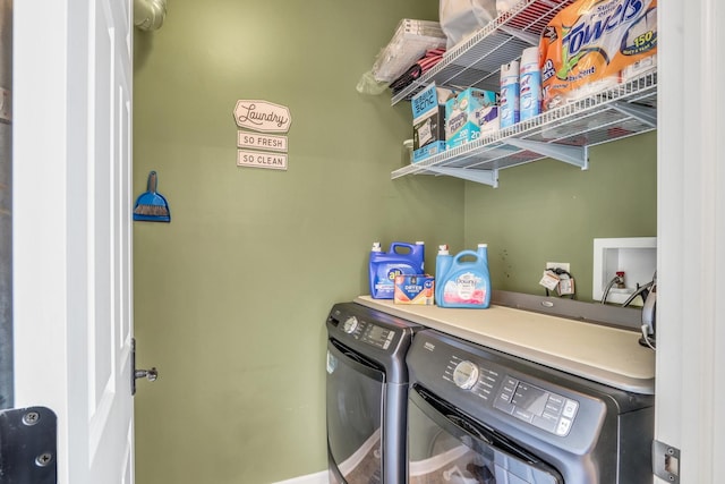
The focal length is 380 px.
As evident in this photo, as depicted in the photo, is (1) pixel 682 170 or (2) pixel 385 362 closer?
(1) pixel 682 170

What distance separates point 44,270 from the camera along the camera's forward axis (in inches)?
15.4

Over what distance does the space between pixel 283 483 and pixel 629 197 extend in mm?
1986

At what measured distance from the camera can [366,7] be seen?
6.79 ft

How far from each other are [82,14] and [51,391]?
0.43 meters

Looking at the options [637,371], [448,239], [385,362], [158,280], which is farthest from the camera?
[448,239]

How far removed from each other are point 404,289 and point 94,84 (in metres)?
1.40

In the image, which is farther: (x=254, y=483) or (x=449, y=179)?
(x=449, y=179)

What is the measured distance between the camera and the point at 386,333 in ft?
4.55

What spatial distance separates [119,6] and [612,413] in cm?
128

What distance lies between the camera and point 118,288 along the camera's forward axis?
800mm

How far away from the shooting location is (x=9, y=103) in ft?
1.22

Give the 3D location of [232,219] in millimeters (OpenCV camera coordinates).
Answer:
(-623, -109, 1806)

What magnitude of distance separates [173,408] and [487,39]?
204cm

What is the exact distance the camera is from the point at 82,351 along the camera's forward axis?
0.45 meters

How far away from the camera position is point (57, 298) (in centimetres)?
40

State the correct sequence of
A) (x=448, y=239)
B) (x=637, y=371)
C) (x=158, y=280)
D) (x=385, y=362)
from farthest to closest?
(x=448, y=239)
(x=158, y=280)
(x=385, y=362)
(x=637, y=371)

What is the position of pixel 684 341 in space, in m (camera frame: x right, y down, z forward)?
(0.47, 0.15, 0.55)

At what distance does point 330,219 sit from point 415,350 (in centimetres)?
97

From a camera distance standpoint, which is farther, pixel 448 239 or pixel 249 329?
pixel 448 239

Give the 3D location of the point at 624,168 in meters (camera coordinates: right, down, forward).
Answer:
(0.96, -0.27, 1.38)

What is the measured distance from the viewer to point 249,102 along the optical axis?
71.6 inches

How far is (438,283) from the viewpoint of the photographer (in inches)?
66.7
